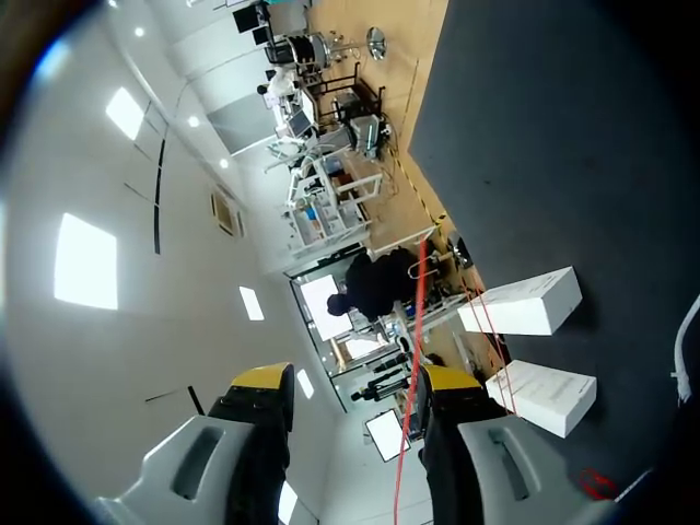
Prompt: Looking at this photo, what's the depth of the surface at (216, 383) (metres)?
Response: Maybe 1.81 m.

Prompt: What's the front-to-back distance from the surface at (347, 175) to the surface at (300, 312), relative to the camera (metres)?
Response: The surface at (300, 312) sits 1.51 m further back.

Prompt: Less than 1 m from the camera: is that where the surface at (174, 247) is?
Response: no

Prompt: what depth is the surface at (473, 201) at
Report lengths in metres.
Response: It's roughly 0.46 m from the lens.

Prompt: Determine the distance from the surface at (300, 312) to the surface at (174, 247). Report lengths in metres.
Response: It's about 4.63 m.

Prompt: Estimate the camera's range to the surface at (371, 461). Report lengths in metres.
Response: It's 2.88 m away.

Prompt: how far away is the surface at (291, 248) from the camera in this shot
Report lengths in metres.
Response: The camera is 4.62 m from the surface at (291, 248).

Prompt: Report the point-to-point distance between the surface at (473, 201) and the surface at (216, 383). Report lengths in metres.
Response: I get 2.54 m.

